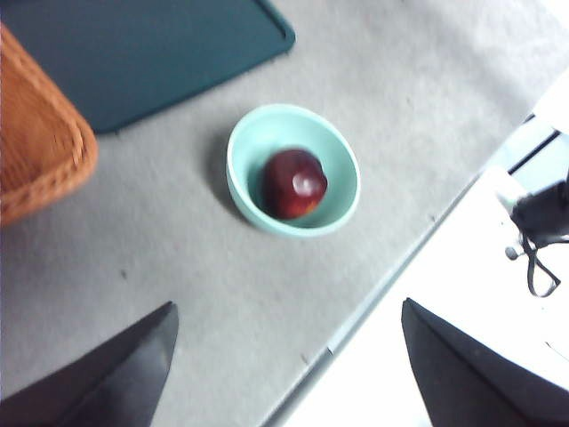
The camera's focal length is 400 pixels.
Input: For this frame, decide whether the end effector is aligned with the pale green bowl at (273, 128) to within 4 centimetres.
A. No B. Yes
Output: B
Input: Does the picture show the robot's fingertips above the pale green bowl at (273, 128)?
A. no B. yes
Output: A
